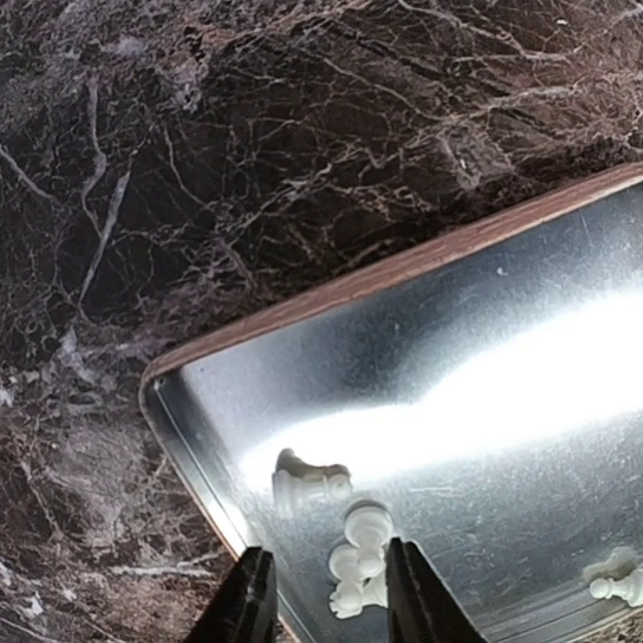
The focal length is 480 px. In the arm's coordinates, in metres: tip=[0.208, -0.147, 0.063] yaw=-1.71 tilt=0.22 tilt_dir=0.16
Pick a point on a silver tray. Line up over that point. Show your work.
Silver tray: at (506, 380)
Where the gripper would land: (341, 451)
Offset right in the image ≈ 0.049 m
Offset up in the image ≈ 0.023 m
Image right, in the arm's axes = (cos(yaw), sin(yaw)) = (cos(-1.71), sin(-1.71)) = (-0.139, -0.990)
Image up, in the arm's axes = (-sin(yaw), cos(yaw)) = (0.990, -0.139)
Move = offset right × image right + offset up × image up = 0.049 × (-0.139, -0.990) + 0.023 × (0.990, -0.139) = (0.016, -0.052) m
Goal = tip + move = (0.208, -0.147) + (0.016, -0.052) = (0.224, -0.199) m
Length of the move = √(0.016² + (-0.052)²) = 0.054 m
Lined up before the move (within 0.02 m)? 0.054 ≥ 0.02, so no
